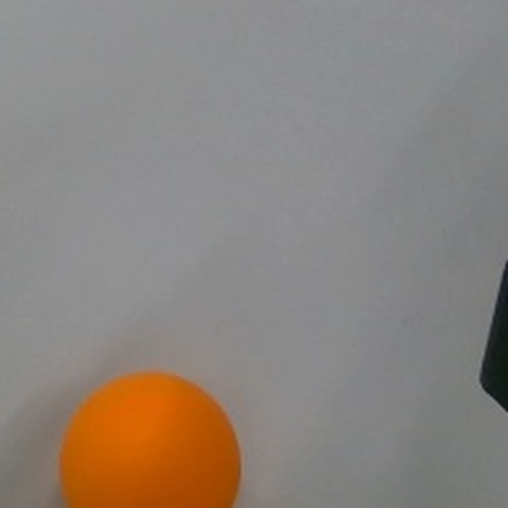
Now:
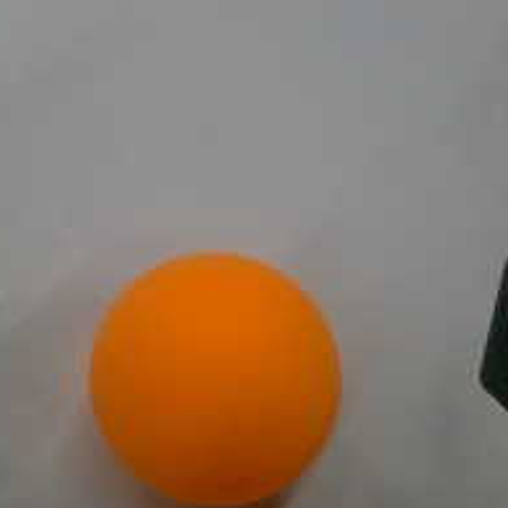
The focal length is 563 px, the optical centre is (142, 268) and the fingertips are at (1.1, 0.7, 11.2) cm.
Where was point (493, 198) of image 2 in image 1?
[390, 291]
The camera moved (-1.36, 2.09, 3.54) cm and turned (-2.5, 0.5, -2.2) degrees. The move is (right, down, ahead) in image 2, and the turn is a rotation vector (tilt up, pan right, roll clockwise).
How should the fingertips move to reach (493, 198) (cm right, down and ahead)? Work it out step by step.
Match in image 1: (390, 291)
Lens distortion: small
Without the rotation = (390, 291) rotated by (2.5, -0.5, 2.2) degrees = (383, 276)
Shift in x = 383 - 493 = -110 px
Pixels from centre = 383 - 142 = 241 px
Depth = (focal length * move right - pixels from centre * move ahead) / shift = (563 * (-1.36) - 241 * 3.54) / (-110) = (-765.68 - 853.14) / (-110) = -1618.82 / (-110) = 14.7 cm
Right of the camera = (x - centre x) * depth / focal length = (493 - 142) * 14.7 / 563 = 9.2 cm
Down from the camera = (y - centre y) * depth / focal length = (198 - 268) * 14.7 / 563 = -1.8 cm
Offset = (right, down, depth) - fingertips = (9.2, -1.8, 14.7) - (1.1, 0.7, 11.2) = (8.1, -2.5, 3.5) cm
Would the fingertips close on that exact spot? no
